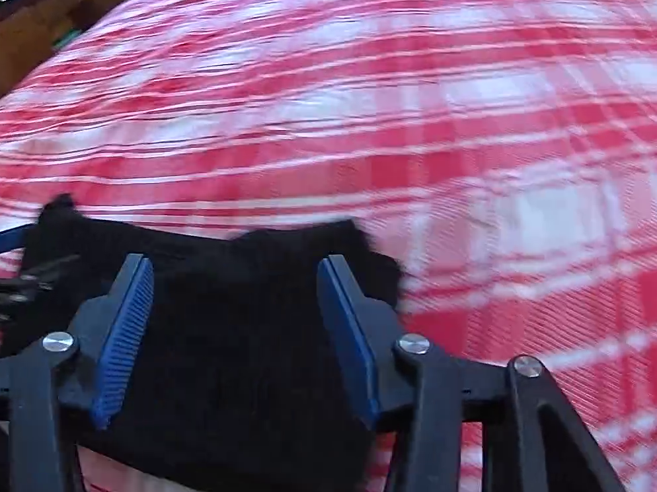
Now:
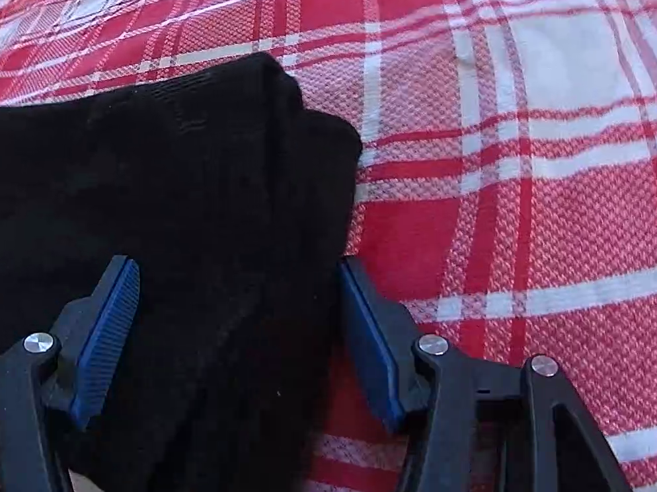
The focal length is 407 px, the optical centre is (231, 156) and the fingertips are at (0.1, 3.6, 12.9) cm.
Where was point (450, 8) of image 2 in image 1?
[472, 180]
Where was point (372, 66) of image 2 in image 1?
[417, 221]
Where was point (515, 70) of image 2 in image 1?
[512, 228]
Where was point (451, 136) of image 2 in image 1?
[466, 271]
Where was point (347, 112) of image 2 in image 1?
[399, 253]
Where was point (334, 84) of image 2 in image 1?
[390, 233]
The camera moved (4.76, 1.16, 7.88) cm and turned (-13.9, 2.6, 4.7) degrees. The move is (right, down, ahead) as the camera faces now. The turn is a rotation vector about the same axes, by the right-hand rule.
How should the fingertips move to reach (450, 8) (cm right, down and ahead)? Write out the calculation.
Match in image 1: (472, 180)
Lens distortion: too large to triangulate
Depth by eye ≈ 14.6 cm
Right of the camera ≈ 9.3 cm
Down from the camera ≈ -6.2 cm
Offset = (right, down, depth) − fingertips = (9.3, -6.2, 14.6) − (0.1, 3.6, 12.9) = (9.2, -9.8, 1.7) cm
Between the fingers? no
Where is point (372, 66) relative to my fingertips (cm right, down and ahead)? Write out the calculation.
Match in image 1: (417, 221)
Lens distortion: too large to triangulate
Depth by eye ≈ 15.0 cm
Right of the camera ≈ 5.5 cm
Down from the camera ≈ -3.5 cm
Offset = (right, down, depth) − fingertips = (5.5, -3.5, 15.0) − (0.1, 3.6, 12.9) = (5.4, -7.1, 2.1) cm
Between the fingers? no
